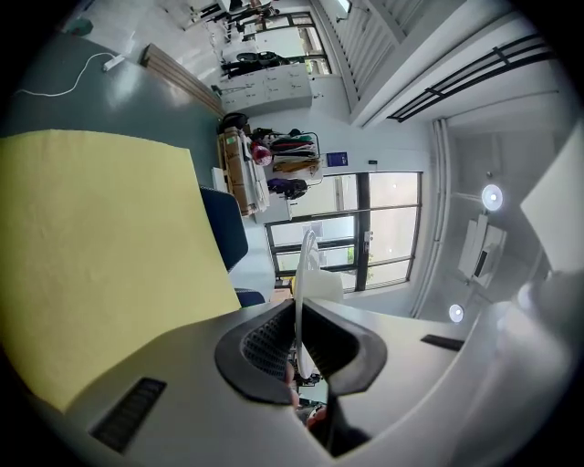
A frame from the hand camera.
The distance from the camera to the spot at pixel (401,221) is 132.2 inches.
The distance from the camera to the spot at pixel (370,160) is 105.8 inches.
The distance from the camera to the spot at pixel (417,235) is 135.0 inches.
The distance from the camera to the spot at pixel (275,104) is 84.4 inches.
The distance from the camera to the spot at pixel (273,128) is 101.4 inches.
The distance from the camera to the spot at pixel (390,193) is 123.3 inches.
